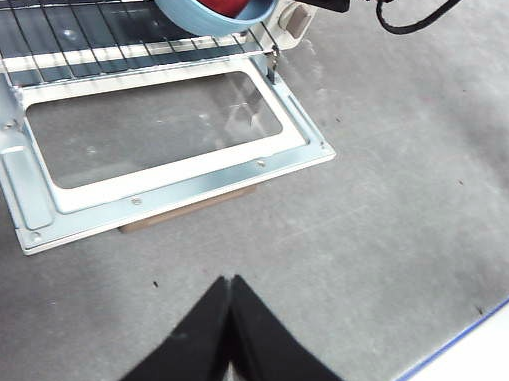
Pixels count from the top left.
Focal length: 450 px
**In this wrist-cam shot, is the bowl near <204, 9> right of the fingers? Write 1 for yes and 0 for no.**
0

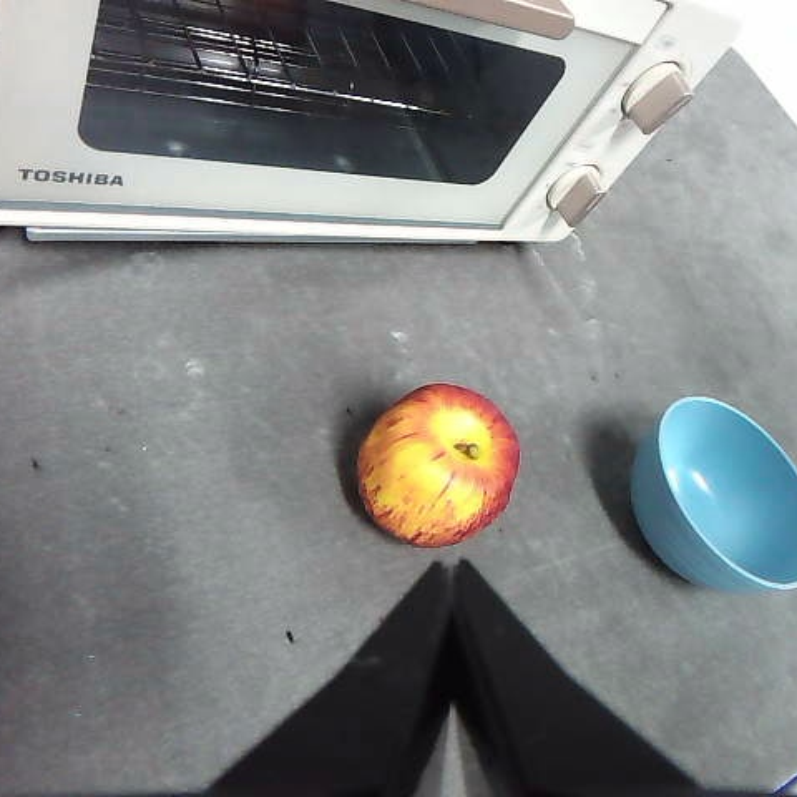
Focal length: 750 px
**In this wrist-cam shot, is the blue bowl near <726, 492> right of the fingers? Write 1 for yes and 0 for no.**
1

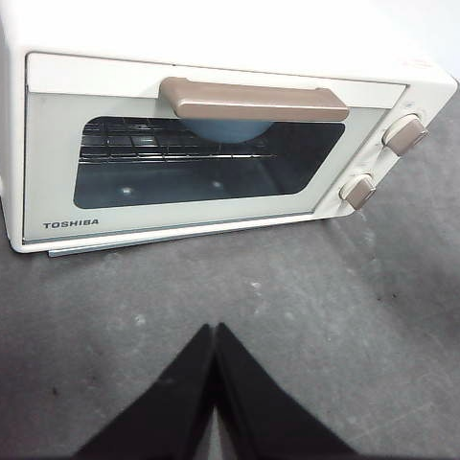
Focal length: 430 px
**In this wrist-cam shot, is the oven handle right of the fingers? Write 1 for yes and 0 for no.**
1

